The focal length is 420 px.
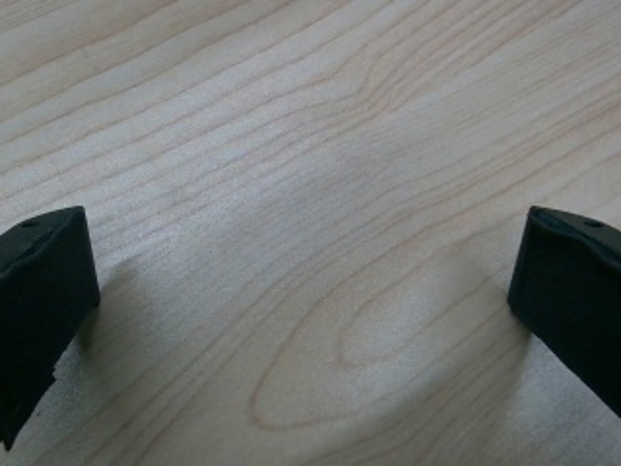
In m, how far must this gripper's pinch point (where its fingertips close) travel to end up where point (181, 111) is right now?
0.05

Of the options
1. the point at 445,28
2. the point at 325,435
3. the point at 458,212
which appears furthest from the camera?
the point at 445,28

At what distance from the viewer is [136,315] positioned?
93 millimetres

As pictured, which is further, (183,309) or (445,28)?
(445,28)

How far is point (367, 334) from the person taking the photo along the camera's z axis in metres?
0.10

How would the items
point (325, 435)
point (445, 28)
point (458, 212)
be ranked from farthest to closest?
point (445, 28) > point (458, 212) > point (325, 435)

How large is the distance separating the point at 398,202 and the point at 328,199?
0.058ft

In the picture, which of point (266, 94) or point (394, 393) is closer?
point (394, 393)

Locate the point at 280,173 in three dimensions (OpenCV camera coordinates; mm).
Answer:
(-8, -15, 109)

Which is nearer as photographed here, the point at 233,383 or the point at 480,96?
the point at 233,383

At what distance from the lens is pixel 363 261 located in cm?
10.3

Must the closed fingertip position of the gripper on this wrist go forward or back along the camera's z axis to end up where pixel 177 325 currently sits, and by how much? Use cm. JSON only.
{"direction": "back", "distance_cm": 1.9}

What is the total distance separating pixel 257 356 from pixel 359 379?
2.3 cm

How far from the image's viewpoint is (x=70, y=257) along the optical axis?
0.237 feet

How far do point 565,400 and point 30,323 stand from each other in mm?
107

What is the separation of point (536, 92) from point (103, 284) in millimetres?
129

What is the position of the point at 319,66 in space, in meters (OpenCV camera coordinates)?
(0.002, -0.048, 0.123)

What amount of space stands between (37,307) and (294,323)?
0.05 meters

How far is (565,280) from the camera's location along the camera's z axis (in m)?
0.08

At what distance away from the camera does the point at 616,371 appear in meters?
0.07

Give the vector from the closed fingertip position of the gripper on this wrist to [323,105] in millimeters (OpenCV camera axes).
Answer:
(3, -37, 6)

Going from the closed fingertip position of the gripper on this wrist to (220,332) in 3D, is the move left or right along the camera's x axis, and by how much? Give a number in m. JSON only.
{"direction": "left", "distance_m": 0.020}

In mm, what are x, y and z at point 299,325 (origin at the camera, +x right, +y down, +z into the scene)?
(-3, 21, 96)

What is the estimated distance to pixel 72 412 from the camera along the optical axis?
3.30 inches

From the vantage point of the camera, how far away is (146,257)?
0.320 ft

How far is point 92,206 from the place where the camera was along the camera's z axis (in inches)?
3.95

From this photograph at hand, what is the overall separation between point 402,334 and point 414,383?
11 millimetres
